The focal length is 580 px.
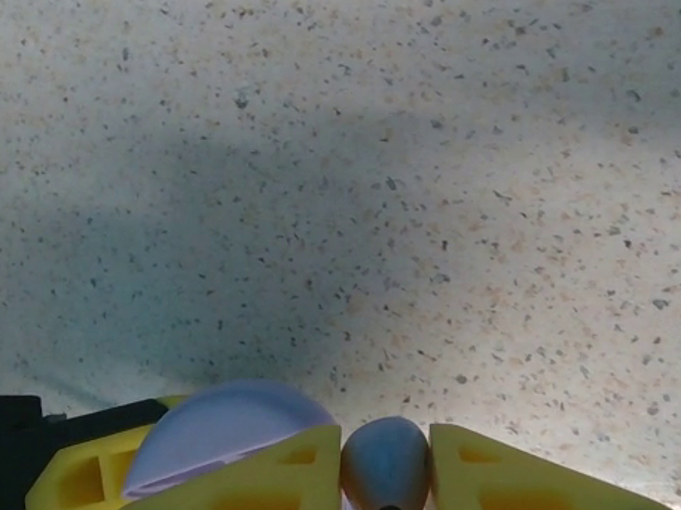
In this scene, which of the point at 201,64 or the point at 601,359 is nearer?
the point at 601,359

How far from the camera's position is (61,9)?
0.889 ft

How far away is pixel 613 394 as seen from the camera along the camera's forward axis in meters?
0.185

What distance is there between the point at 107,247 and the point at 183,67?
9.0cm

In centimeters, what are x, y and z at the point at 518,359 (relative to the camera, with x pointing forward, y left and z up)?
(19.7, -6.1, -3.6)

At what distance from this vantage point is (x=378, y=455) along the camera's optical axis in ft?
0.270

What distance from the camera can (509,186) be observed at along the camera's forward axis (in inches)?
7.57

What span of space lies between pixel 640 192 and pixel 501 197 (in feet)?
0.141

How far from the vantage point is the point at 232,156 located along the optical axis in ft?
0.784

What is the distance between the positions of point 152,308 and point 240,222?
6.2cm

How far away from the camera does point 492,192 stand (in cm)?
19.5

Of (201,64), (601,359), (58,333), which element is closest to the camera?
(601,359)

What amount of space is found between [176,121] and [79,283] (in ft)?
0.313

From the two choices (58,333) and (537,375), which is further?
(58,333)

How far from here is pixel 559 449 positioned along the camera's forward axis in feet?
0.638

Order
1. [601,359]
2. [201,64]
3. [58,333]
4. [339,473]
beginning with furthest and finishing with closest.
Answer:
1. [58,333]
2. [201,64]
3. [601,359]
4. [339,473]

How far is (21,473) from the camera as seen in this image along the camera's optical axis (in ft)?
0.450

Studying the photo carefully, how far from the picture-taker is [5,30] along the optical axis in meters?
0.288

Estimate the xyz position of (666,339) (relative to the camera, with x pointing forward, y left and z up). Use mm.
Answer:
(176, -102, -27)

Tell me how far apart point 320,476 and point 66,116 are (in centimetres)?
25.6

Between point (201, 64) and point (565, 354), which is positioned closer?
point (565, 354)

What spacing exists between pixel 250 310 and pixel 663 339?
0.154 metres

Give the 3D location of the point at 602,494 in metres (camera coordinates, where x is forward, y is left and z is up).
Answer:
(0.066, -0.031, -0.028)
